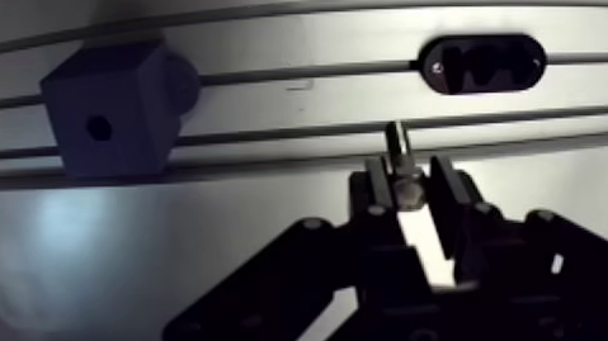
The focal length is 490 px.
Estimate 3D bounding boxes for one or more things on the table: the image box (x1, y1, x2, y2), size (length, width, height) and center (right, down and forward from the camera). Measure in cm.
- purple plastic block: [41, 43, 199, 177], [9.3, 7.8, 6.7], [-12.7, -4.7, 32.9] cm
- black oval plastic part: [418, 34, 547, 95], [9.8, 4.1, 3.6], [13.5, -7.6, 33.5] cm

